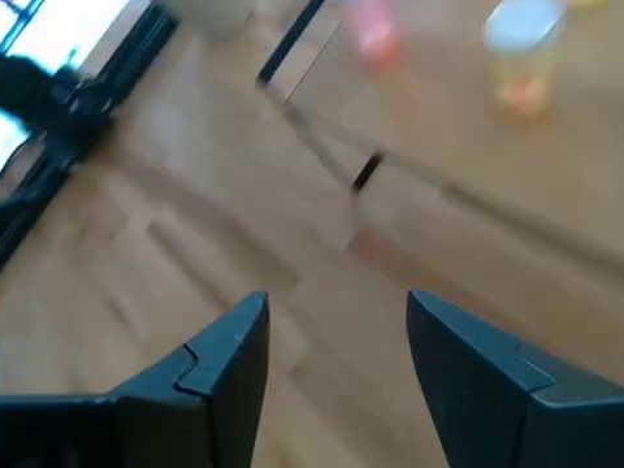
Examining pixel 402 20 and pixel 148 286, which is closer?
pixel 402 20

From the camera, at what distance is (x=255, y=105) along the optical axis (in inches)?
20.53

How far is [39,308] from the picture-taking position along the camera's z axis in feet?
1.891

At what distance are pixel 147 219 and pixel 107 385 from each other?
0.674 feet

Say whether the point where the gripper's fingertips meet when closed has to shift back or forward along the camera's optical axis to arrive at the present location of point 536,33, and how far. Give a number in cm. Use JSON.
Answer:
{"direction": "forward", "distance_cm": 6.0}

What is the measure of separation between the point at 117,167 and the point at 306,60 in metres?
0.311

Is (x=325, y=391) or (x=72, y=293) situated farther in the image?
(x=72, y=293)

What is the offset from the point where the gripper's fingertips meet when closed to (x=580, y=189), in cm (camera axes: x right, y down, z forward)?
(11.9, -4.0, 9.2)

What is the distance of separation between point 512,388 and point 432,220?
1.087 feet

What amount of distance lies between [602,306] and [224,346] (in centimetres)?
33.2

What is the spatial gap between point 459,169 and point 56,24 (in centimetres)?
86.4

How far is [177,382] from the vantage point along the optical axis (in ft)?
0.197

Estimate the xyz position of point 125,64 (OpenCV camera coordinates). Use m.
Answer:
(-0.299, -0.271, 0.664)

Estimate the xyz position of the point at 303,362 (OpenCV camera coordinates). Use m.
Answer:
(-0.008, 0.119, 0.389)

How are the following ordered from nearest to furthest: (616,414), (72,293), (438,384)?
(616,414) → (438,384) → (72,293)

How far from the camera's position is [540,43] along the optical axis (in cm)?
17.1

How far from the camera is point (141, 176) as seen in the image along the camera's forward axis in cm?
57.4

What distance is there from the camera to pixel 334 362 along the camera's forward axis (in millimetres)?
378

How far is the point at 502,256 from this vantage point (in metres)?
0.349

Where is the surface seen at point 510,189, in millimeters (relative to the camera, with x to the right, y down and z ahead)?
(101, -23, 215)

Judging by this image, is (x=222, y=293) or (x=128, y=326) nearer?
(x=222, y=293)

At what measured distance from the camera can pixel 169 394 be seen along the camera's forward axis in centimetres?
5.6

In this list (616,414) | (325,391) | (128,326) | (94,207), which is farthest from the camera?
(94,207)

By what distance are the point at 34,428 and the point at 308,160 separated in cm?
43.8

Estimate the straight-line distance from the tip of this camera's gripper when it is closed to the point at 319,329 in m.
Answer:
0.293

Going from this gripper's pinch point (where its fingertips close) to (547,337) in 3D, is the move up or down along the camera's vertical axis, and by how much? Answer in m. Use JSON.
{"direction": "down", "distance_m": 0.059}

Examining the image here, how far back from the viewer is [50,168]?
0.641 meters
